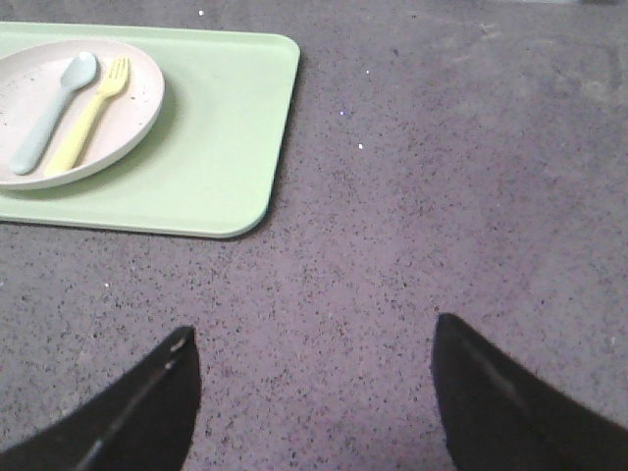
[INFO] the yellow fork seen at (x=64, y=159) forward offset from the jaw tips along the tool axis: 305 millimeters.
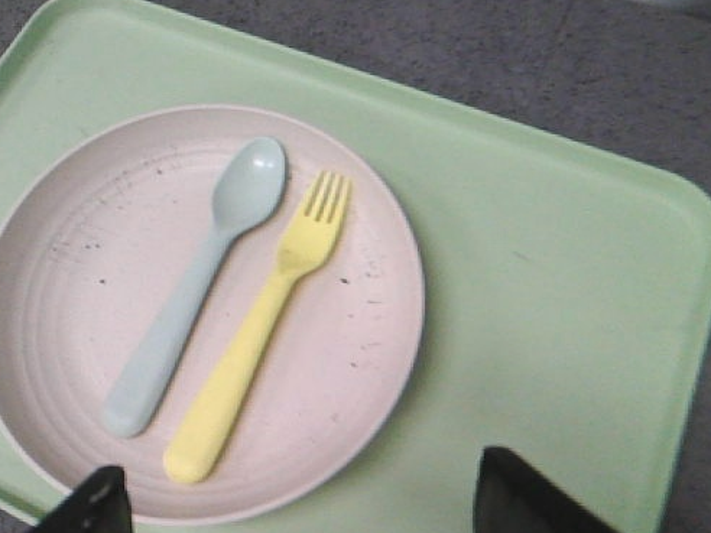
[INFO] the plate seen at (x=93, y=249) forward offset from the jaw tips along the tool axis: 244 millimeters.
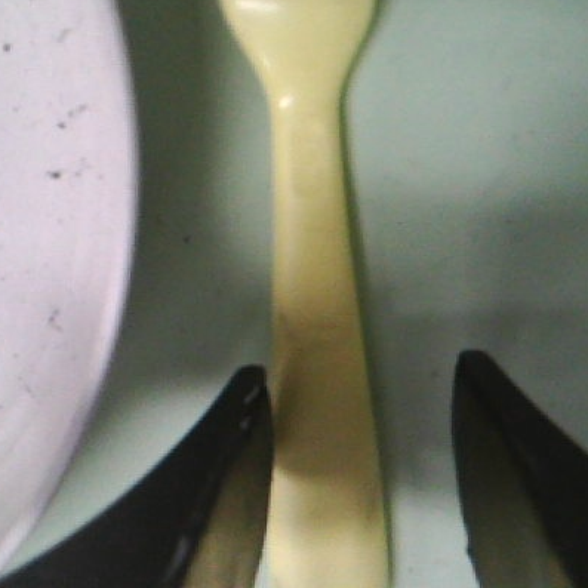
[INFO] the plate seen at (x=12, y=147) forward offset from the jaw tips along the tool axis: 29 millimeters.
